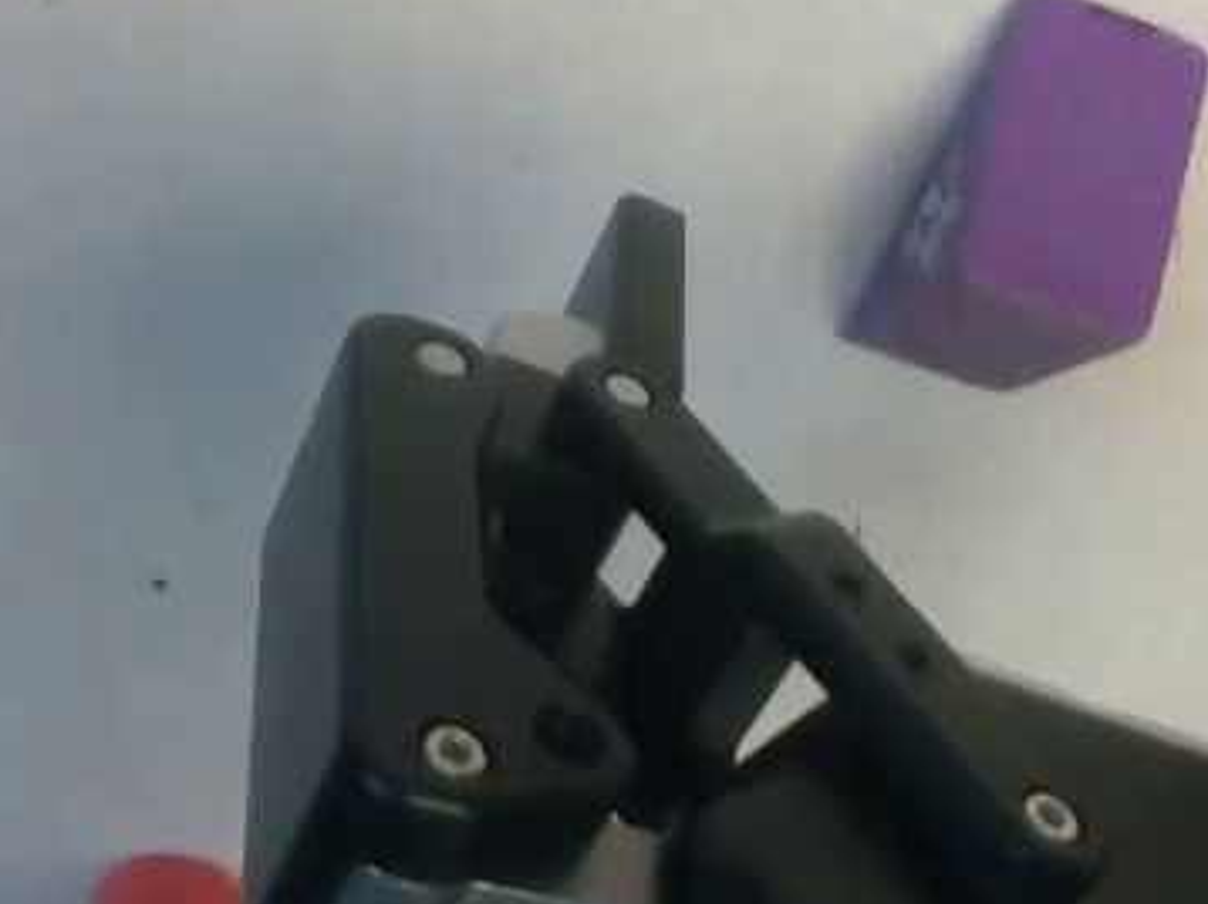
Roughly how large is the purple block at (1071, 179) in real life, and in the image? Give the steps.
Physical span ≈ 5.6 cm
Edge pixels: (970, 382), (1149, 23)
Span in the image = √((1149 − 970)² + (382 − 23)²) = 401 px
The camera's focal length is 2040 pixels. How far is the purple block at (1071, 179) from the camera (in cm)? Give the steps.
Distance from the camera = focal length × physical span / span in the image = 2040 × 5.6 / 401 = 28.5 cm
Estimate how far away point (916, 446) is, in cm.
32.0
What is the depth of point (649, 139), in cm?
28.4
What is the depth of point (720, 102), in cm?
28.1
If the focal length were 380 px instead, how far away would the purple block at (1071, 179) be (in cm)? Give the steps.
Distance from the camera = focal length × physical span / span in the image = 380 × 5.6 / 401 = 5.3 cm
